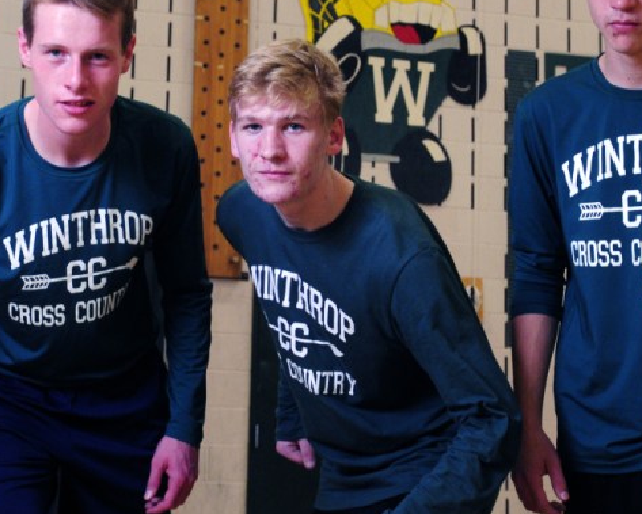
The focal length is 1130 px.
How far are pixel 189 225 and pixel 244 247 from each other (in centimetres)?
26

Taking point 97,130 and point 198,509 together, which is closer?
point 97,130

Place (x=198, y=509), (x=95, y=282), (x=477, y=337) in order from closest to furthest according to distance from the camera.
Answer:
(x=477, y=337) < (x=95, y=282) < (x=198, y=509)

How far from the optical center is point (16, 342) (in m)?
2.30

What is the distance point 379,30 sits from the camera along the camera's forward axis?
5461 mm

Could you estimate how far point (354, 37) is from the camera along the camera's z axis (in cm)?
544

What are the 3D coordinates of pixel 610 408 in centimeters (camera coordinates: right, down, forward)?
(51, 27, 199)

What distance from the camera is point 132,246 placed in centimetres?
232

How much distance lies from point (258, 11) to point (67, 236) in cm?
332

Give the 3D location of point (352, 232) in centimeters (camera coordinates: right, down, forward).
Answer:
(6, -4, 205)

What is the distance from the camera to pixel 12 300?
2.26 metres

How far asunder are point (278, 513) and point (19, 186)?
319 cm

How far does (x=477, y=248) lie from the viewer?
5.46 metres

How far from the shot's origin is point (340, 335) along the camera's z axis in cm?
205

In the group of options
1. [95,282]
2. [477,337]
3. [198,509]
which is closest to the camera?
[477,337]

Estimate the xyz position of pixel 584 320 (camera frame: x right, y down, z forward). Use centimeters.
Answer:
(48, 12, 206)

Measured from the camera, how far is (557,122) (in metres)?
2.14

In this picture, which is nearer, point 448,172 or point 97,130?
point 97,130

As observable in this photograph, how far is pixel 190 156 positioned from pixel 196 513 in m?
2.94

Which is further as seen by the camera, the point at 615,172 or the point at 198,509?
the point at 198,509

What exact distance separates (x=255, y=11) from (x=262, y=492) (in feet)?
7.38

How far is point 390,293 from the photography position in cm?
197

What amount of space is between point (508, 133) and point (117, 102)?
3439 mm
